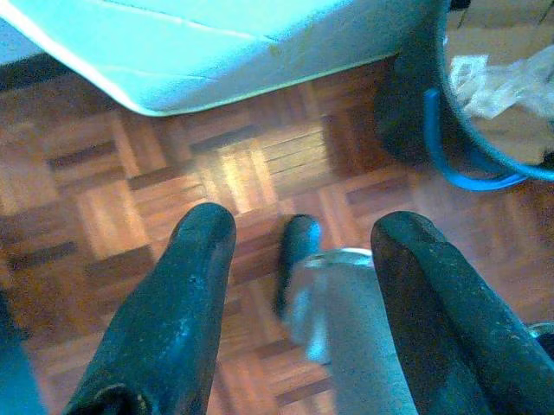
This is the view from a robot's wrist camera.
Which is the more distant of point (78,118) and point (197,34)?
1) point (78,118) 2) point (197,34)
1) point (78,118)

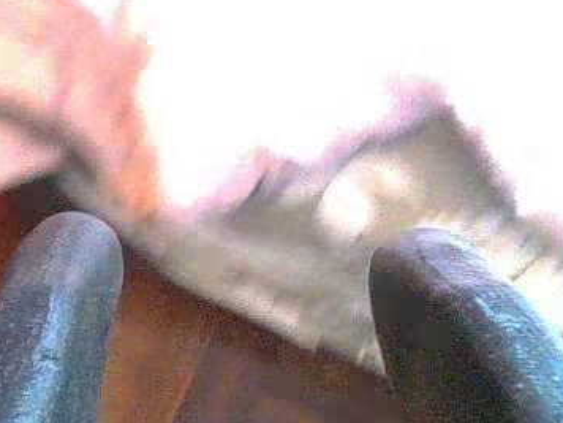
Which is the more distant of point (530,363) and point (434,72)?
1) point (530,363) 2) point (434,72)
2) point (434,72)

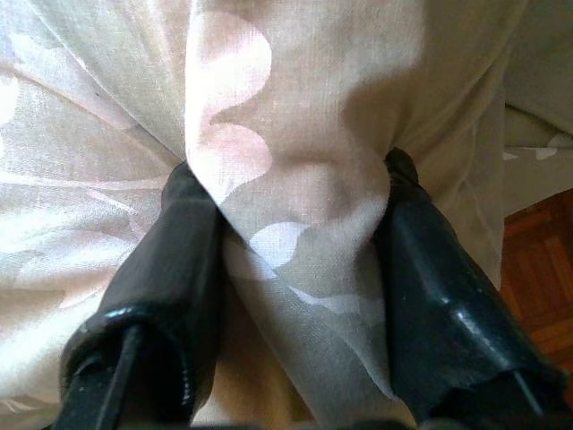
Which is the more distant of point (82,253) and point (296,236)?
1) point (296,236) 2) point (82,253)
2) point (82,253)

